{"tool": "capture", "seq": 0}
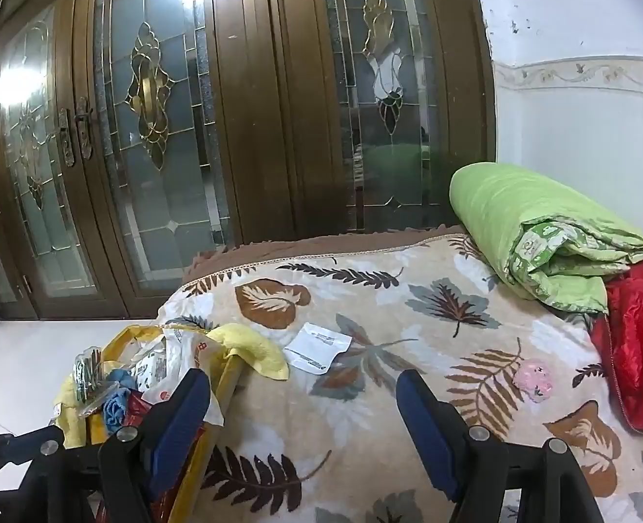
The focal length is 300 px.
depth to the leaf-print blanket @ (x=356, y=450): 0.244 m
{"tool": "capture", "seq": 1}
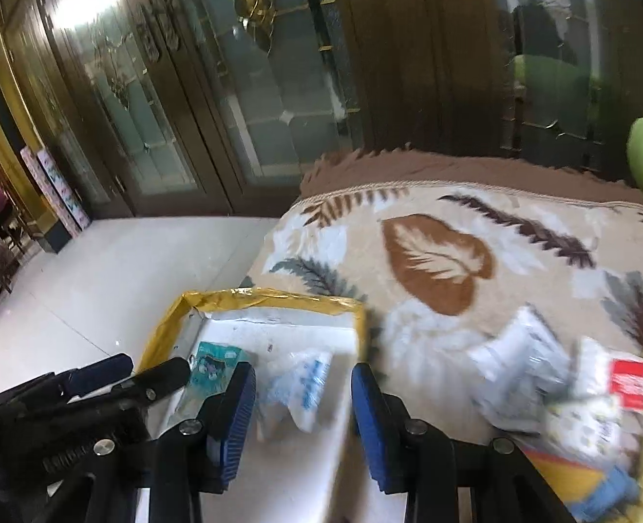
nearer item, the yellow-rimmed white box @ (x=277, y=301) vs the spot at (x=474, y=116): the yellow-rimmed white box @ (x=277, y=301)
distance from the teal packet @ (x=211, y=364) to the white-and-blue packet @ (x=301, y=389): 0.096 m
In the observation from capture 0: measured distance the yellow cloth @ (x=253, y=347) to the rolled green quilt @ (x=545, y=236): 0.408 m
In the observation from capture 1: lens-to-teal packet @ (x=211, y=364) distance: 0.239 m
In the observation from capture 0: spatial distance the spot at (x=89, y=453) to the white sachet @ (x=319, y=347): 0.321 m
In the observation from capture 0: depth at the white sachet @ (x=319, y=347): 0.364 m
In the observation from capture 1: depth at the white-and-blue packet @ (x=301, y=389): 0.191 m
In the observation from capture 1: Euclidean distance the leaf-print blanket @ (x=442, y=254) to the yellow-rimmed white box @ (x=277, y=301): 0.173 m
